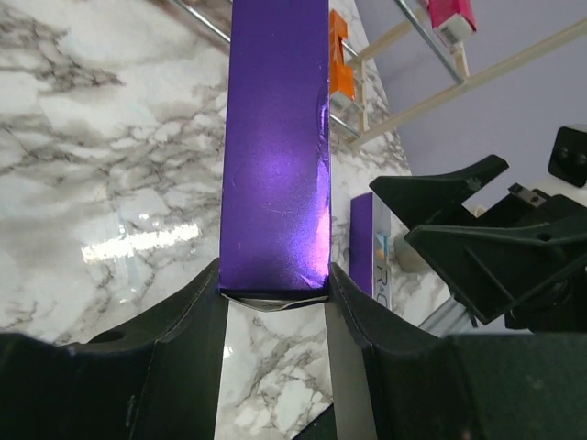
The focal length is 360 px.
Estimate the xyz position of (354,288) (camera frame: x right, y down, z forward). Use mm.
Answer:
(18, 19, 109)

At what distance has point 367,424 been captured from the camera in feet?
0.221

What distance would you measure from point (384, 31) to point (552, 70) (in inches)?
13.35

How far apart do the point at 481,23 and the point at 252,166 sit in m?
0.738

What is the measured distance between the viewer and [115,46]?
1.091 ft

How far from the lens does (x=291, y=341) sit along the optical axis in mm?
394

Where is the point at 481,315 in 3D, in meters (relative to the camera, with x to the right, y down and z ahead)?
(0.121, 0.060, 0.233)

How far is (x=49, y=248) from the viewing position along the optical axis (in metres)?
0.256

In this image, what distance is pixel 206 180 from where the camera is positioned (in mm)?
369

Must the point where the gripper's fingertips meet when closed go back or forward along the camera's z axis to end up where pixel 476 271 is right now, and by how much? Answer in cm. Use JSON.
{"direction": "forward", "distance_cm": 8.2}

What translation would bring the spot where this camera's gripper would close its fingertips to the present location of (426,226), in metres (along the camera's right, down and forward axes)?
(0.088, -0.017, 0.074)

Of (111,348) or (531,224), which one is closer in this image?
(111,348)

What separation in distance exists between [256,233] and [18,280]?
0.694ft

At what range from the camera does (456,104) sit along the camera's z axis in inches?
28.08

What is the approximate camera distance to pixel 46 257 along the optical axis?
0.831 feet

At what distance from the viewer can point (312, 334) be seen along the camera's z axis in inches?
16.54

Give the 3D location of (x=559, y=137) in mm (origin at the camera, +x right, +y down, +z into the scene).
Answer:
(207, -68, 280)

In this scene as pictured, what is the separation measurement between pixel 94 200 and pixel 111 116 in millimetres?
80

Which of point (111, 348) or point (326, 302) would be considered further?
point (326, 302)

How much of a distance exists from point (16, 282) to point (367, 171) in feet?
1.629

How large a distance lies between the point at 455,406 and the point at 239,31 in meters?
0.144

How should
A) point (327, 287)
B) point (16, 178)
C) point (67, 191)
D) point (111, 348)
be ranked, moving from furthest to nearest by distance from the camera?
point (67, 191)
point (16, 178)
point (327, 287)
point (111, 348)

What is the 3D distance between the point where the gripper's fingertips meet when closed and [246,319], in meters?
0.228

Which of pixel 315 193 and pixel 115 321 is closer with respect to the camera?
pixel 315 193

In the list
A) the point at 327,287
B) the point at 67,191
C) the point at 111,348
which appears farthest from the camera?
the point at 67,191

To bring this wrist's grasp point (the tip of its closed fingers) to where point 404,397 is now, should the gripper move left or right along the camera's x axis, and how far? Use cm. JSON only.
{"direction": "right", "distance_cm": 2.1}

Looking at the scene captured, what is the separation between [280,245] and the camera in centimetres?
12.1
